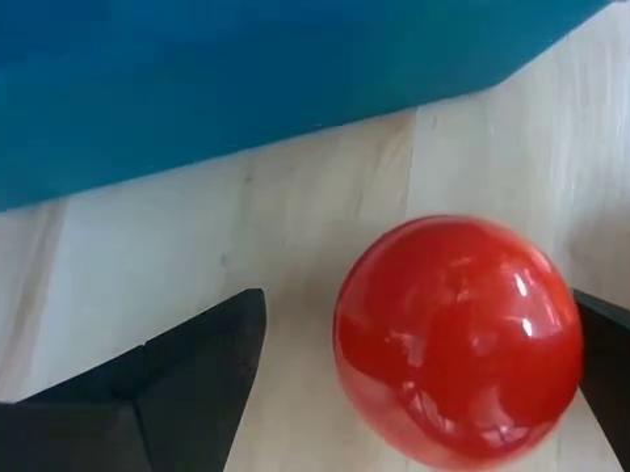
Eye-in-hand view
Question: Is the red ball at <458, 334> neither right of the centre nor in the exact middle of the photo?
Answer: no

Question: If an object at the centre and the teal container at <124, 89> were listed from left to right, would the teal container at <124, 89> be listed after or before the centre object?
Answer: before

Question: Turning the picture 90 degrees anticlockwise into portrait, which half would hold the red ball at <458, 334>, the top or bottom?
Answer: top

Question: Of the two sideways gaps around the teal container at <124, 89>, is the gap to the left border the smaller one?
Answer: yes

